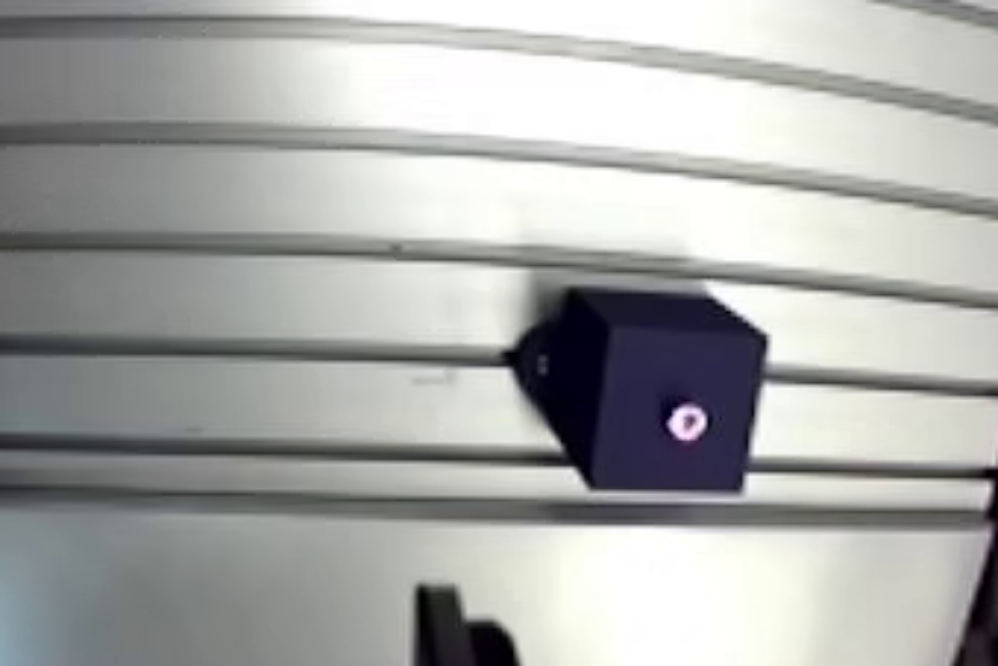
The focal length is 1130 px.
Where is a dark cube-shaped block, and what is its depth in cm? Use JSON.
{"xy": [653, 359], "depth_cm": 46.2}
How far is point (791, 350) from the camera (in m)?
0.536
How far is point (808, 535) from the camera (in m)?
0.567
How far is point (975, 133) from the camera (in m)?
0.493
